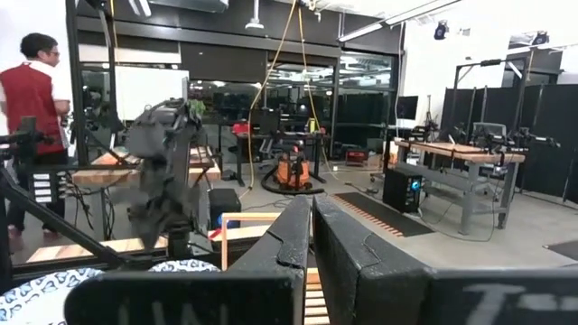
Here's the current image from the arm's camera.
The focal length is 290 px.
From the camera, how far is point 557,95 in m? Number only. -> 4.15
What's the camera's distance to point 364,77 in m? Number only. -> 5.11
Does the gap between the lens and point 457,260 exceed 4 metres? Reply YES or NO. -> NO
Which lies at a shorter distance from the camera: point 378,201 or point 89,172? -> point 89,172
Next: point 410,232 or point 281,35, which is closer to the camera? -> point 410,232
